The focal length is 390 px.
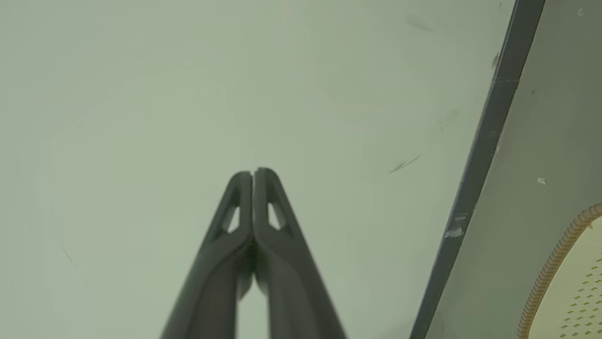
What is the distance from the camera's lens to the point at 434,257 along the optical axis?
2.989 ft

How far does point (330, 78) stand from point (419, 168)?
27.7 centimetres

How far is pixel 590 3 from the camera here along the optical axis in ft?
1.681

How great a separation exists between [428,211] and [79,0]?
723 mm

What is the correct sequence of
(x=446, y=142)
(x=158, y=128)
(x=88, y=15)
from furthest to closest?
(x=446, y=142), (x=158, y=128), (x=88, y=15)

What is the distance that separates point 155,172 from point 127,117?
0.354ft

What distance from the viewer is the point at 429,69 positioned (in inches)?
25.22

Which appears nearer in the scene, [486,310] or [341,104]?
[341,104]

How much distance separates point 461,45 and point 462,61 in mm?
29

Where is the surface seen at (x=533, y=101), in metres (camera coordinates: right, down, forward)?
(0.333, -0.100, 0.625)

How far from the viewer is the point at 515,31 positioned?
0.629 metres

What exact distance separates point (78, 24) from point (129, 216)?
32.2 centimetres

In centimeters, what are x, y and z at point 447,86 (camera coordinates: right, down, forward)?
(23.0, -13.4, 67.1)

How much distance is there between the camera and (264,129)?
0.631 meters

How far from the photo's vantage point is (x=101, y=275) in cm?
67.6

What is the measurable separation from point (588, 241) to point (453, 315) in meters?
0.536

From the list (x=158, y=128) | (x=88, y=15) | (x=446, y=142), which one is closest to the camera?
(x=88, y=15)

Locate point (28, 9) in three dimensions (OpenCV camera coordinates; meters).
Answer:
(-0.326, -0.194, 0.420)

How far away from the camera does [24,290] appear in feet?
2.129

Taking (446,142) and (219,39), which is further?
(446,142)

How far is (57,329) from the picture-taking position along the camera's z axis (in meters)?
0.712

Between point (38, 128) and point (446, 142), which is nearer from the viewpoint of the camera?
point (38, 128)

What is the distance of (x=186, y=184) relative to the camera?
2.111ft
